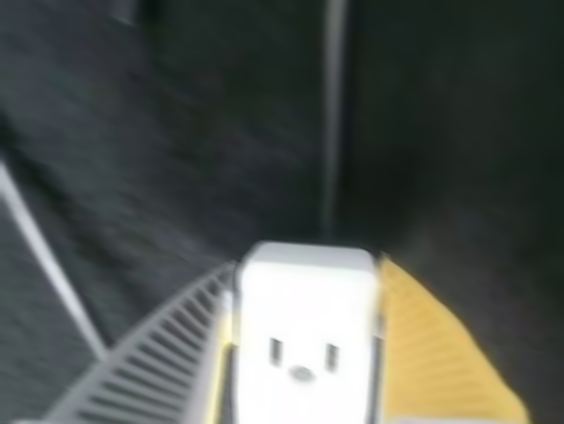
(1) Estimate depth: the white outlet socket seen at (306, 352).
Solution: Its depth is about 0.111 m.
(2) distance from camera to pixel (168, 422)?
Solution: Estimated at 0.081 m.
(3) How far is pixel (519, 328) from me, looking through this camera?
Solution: Maybe 0.138 m.
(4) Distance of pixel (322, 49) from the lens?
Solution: That's 0.106 m.
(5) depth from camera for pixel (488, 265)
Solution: Its depth is about 0.130 m.
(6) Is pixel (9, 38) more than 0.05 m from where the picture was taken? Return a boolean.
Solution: true
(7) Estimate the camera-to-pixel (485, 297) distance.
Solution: 0.134 m or so.
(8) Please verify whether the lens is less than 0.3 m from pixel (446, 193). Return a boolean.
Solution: true
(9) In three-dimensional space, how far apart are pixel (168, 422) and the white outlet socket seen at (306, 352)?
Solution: Somewhere around 0.038 m.
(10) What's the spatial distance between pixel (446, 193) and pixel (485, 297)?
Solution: ~0.033 m
